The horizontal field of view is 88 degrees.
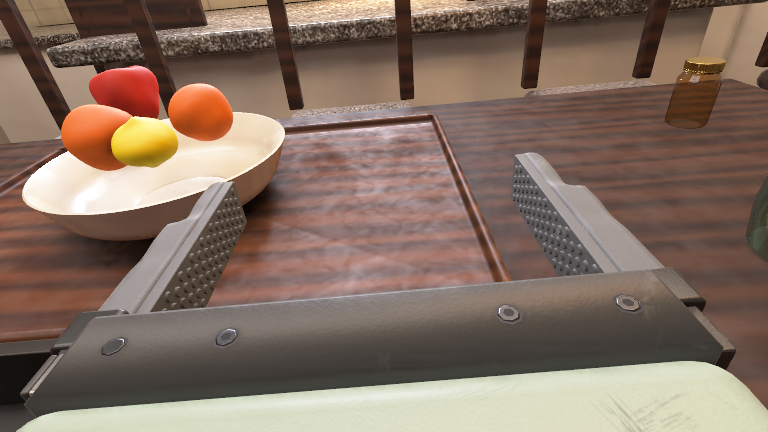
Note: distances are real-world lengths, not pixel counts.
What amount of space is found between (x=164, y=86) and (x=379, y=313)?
4.094ft

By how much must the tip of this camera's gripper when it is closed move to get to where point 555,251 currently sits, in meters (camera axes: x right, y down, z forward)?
(0.056, 0.022, -0.041)

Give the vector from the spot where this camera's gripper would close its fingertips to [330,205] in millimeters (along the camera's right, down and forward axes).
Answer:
(-78, -5, 448)

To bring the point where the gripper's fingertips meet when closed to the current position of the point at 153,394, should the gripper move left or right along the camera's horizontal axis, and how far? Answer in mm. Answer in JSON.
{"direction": "left", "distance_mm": 33}

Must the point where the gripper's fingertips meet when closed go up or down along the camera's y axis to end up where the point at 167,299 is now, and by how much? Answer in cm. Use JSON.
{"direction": "down", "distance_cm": 3.3}

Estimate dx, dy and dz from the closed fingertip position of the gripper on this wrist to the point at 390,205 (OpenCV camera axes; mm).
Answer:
(13, -5, 433)

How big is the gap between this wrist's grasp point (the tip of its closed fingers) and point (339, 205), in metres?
0.450

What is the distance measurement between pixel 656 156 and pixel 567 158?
0.145 meters

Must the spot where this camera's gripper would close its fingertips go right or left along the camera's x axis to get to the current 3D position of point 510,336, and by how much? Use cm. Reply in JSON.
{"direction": "right", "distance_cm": 2.4}

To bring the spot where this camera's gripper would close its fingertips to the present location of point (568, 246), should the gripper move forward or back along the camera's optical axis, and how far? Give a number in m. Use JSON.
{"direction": "back", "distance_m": 0.050}

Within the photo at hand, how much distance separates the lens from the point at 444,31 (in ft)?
4.001

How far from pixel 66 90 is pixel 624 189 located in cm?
274.3

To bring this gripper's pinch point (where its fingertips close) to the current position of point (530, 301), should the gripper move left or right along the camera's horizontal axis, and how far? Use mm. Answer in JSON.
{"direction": "right", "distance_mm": 30}

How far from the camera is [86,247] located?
0.567m

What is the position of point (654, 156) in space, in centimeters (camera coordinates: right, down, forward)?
(46.4, -10.2, 68.6)

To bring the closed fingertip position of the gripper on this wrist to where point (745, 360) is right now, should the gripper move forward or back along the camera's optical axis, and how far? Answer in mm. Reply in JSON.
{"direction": "forward", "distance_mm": 187}

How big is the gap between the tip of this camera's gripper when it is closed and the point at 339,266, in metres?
0.334

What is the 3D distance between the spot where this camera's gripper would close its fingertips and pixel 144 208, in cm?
40.8

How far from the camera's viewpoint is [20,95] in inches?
87.44

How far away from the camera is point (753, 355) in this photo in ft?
1.160
